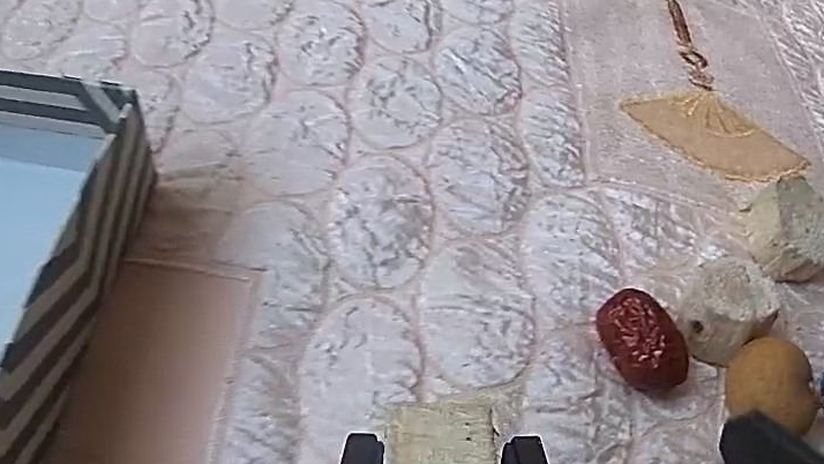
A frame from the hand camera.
1. Where would the red date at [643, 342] land, top or bottom, once the image is given a quarter-turn counterclockwise?
top
2. Starting at the small tan round fruit at [771, 378] in the picture, which horizontal direction leads toward the red date, right or left?
left
3. Suppose a camera move to centre the small tan round fruit at [771, 378] is too small. Which side of centre will the small tan round fruit at [771, 378] still be on, left or right?
right
